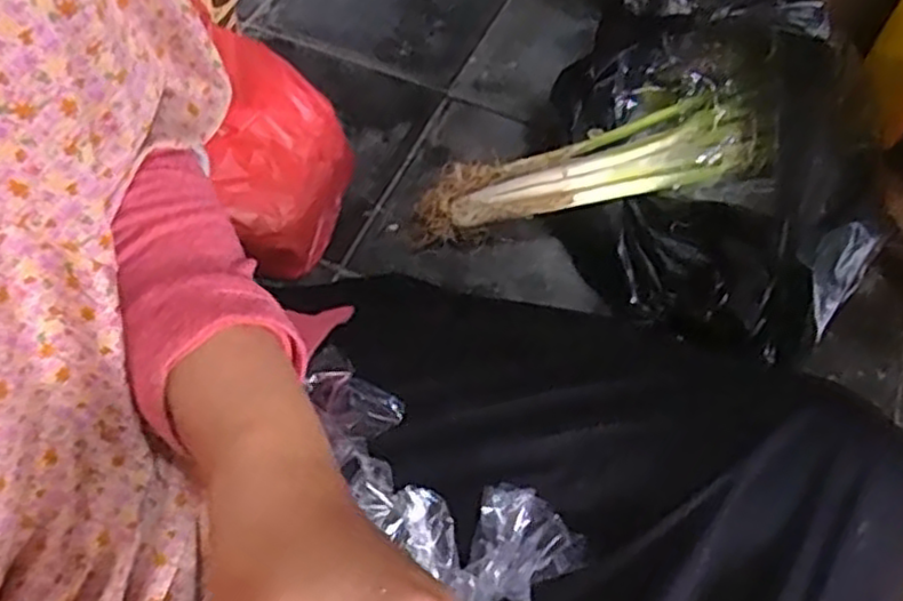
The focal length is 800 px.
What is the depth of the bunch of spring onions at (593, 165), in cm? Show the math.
Edges: (415, 222), (764, 122)
Real size ≈ 25.5 cm
Size in the image = √((764 - 415)² + (222 - 122)²) = 363 px
Depth = focal length · real size / size in the image = 800 · 25.5 / 363 = 56.2 cm
